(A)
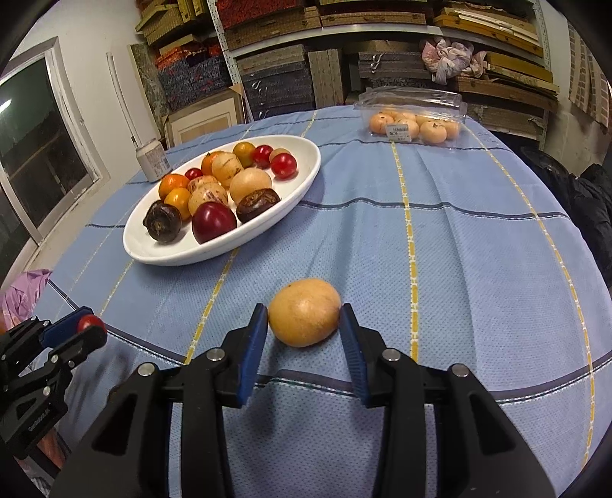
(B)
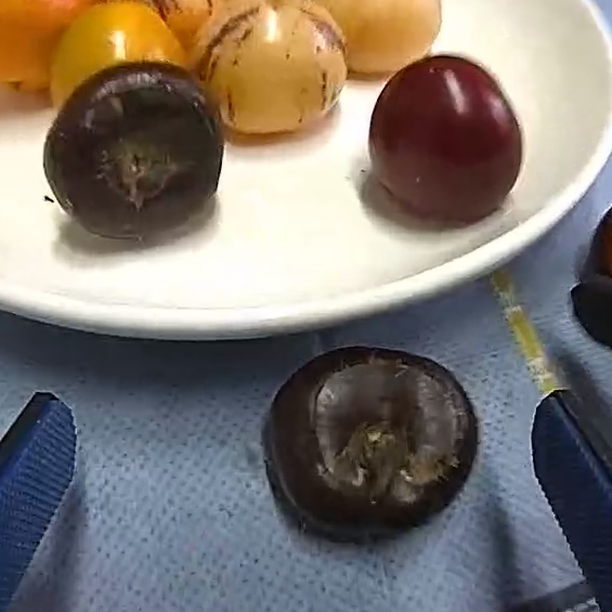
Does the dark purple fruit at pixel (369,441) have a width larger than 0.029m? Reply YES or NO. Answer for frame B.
YES
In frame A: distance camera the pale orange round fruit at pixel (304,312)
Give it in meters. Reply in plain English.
The depth of the pale orange round fruit at pixel (304,312) is 0.110m.
